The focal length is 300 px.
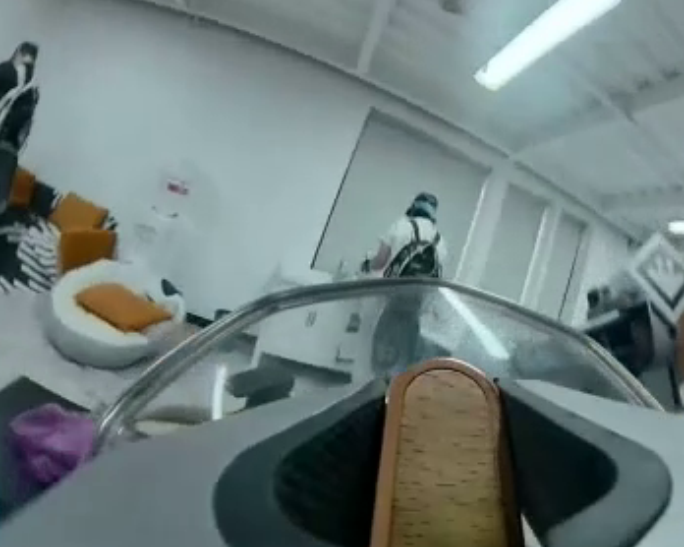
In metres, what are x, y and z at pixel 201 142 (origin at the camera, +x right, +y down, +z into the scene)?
(-1.350, -1.147, 2.621)

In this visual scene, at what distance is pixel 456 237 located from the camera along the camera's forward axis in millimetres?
3142

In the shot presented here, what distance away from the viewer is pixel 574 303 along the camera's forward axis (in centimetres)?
316.1

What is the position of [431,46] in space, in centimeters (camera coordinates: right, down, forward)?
(63.0, -188.6, 195.7)

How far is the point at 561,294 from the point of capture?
128.57 inches

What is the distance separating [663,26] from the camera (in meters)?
0.669

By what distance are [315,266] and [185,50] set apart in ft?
8.266

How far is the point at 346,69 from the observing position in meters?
2.503

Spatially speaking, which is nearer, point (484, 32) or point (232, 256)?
point (484, 32)

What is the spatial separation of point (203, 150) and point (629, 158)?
13.936 ft

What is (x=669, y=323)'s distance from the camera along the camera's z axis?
0.522 feet

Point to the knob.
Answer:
(445, 485)

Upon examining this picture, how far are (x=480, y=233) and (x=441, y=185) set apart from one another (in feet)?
2.304

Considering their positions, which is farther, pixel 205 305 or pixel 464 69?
pixel 205 305

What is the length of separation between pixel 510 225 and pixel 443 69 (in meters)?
1.987

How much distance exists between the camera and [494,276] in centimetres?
316.8

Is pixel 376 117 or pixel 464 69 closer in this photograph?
pixel 464 69

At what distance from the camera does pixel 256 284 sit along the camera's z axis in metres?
2.852
